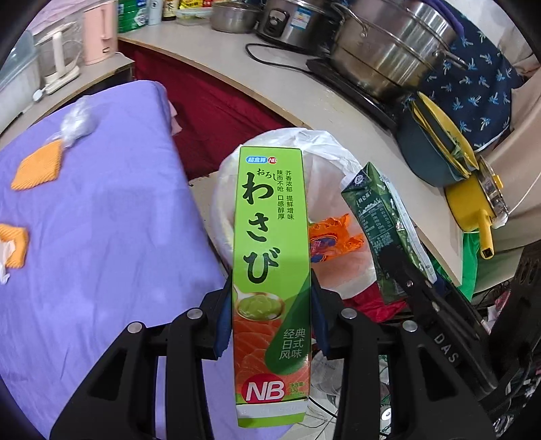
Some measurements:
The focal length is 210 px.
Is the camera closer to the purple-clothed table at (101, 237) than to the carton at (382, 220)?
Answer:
No.
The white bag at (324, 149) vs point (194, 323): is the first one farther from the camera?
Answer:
Yes.
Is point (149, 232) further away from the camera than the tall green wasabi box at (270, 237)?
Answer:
Yes.
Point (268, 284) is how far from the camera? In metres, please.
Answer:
0.097 m.
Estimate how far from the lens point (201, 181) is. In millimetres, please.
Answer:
528 mm.
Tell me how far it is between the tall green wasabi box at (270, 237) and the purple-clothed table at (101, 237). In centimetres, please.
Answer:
22.7 cm.
